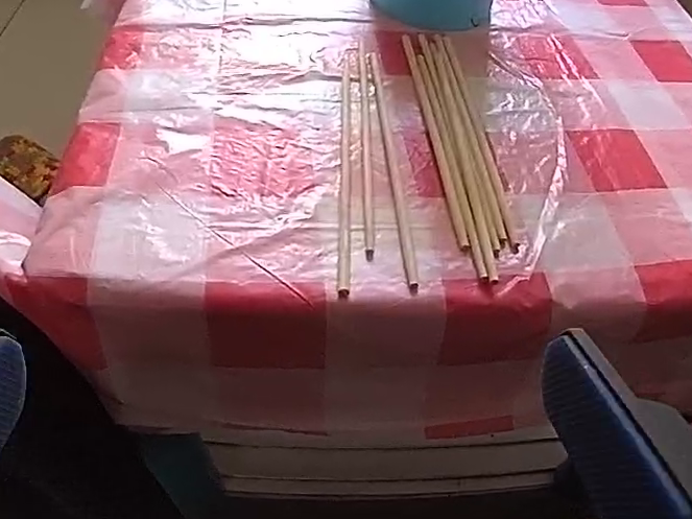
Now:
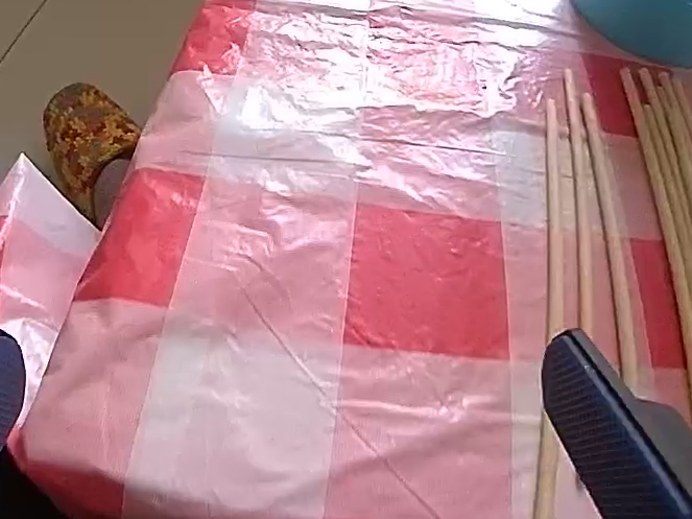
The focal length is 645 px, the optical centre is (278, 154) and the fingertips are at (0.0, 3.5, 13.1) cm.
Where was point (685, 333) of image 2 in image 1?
[443, 180]
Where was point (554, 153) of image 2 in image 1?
[346, 90]
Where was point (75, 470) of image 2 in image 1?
[56, 275]
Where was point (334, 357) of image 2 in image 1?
[205, 203]
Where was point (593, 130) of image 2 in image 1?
[377, 74]
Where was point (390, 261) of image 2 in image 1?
[238, 154]
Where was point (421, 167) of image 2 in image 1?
[255, 105]
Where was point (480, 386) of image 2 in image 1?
[297, 209]
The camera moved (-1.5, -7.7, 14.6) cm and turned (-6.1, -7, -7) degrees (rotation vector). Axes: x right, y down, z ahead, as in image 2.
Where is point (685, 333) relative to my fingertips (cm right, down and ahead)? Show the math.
Match in image 1: (443, 180)
Lens distortion: too large to triangulate
Estimated depth ≈ 20.0 cm
Right of the camera ≈ 15.3 cm
Down from the camera ≈ 6.7 cm
From the fingertips = (right, down, depth) − fingertips = (15.3, 6.7, 20.0) − (0.0, 3.5, 13.1) = (15.3, 3.2, 6.9) cm
Between the fingers? no
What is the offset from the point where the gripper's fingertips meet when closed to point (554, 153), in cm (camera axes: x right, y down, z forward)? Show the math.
Match in image 1: (346, 90)
Lens distortion: large, but it has little effect on this depth
Corrected for the turn = (346, 90) rotated by (6.1, 7, 7) degrees = (441, 32)
Shift in y = 32 − 153 = -121 px
Pixels from centre = 32 − 154 = -122 px
Depth = (focal length × move down − pixels from centre × move ahead) / shift = (645 × (-7.7) − (-122) × 14.6) / (-121) = (-4966.5 − (-1781.2)) / (-121) = -3185.3 / (-121) = 26.3 cm
Right of the camera ≈ 12.1 cm
Down from the camera ≈ 0.0 cm
From the fingertips = (right, down, depth) − fingertips = (12.1, 0.0, 26.3) − (0.0, 3.5, 13.1) = (12.1, -3.5, 13.2) cm
Between the fingers? no
